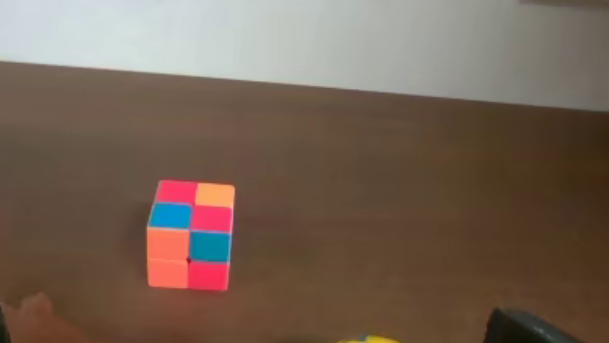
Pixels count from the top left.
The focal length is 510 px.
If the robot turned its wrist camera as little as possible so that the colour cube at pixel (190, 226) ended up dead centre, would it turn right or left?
left
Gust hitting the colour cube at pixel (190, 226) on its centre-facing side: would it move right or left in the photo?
left
